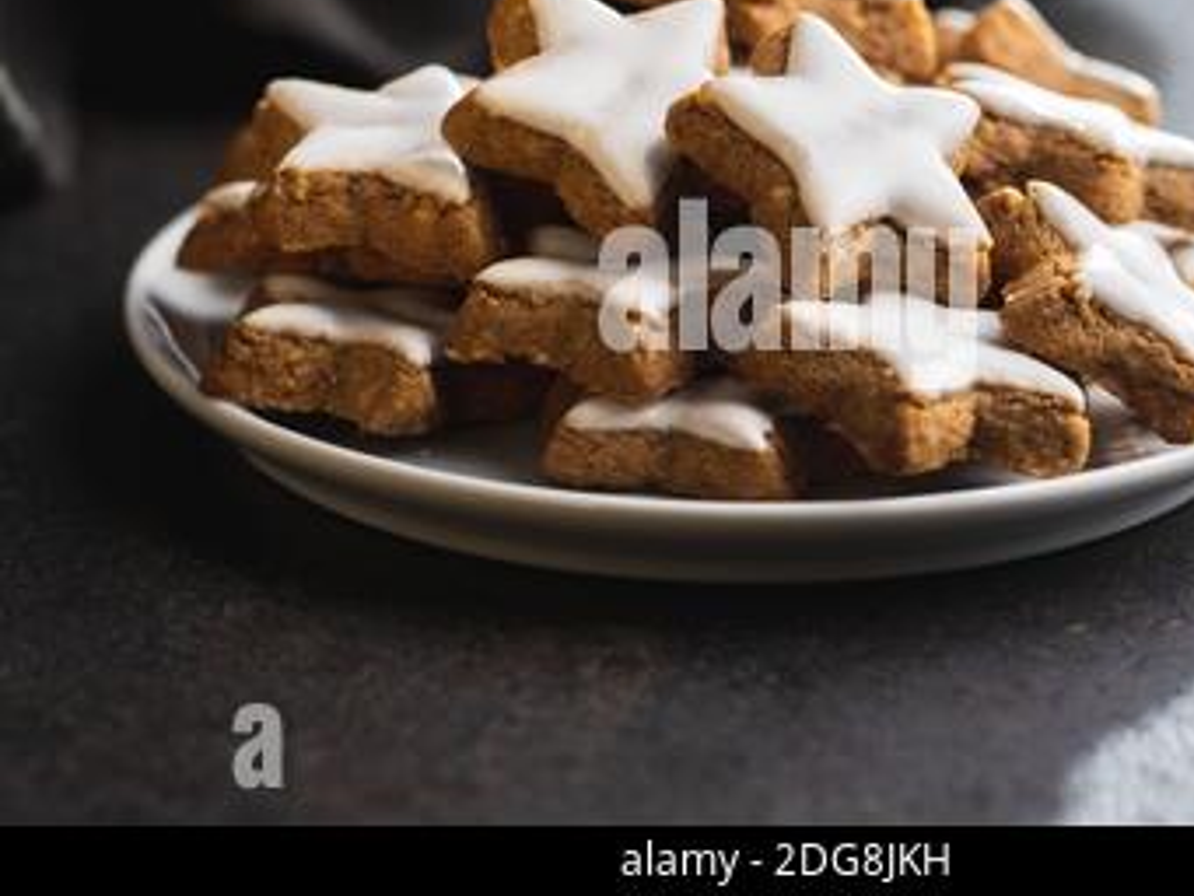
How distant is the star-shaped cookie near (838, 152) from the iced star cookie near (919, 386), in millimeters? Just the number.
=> 42
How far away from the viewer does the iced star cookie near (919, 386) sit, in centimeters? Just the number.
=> 60.2
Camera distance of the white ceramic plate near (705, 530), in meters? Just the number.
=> 0.597
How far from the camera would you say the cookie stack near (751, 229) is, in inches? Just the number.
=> 24.8
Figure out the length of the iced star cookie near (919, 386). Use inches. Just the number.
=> 2.0
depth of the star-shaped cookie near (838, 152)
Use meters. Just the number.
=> 0.622
